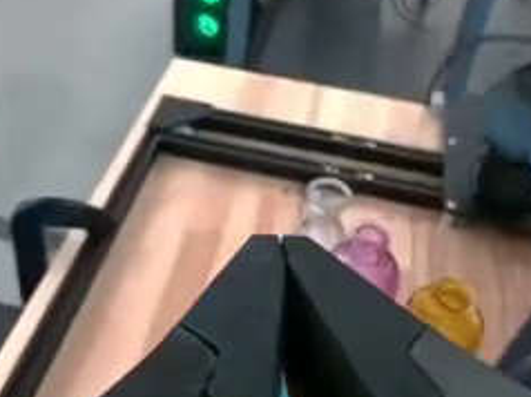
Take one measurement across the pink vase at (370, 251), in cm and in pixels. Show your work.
Real span ≈ 4.8 cm
Endpoints: (350, 235), (398, 272)
Span in pixels = √((398 − 350)² + (272 − 235)²) = 61 px
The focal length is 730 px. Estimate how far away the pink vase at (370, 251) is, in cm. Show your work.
Depth = focal length × real span / span in pixels = 730 × 4.8 / 61 = 57.4 cm
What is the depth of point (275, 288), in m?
0.085
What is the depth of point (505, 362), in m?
0.291
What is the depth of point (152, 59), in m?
2.580
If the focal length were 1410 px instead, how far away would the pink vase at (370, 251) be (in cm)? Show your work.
Depth = focal length × real span / span in pixels = 1410 × 4.8 / 61 = 111.0 cm
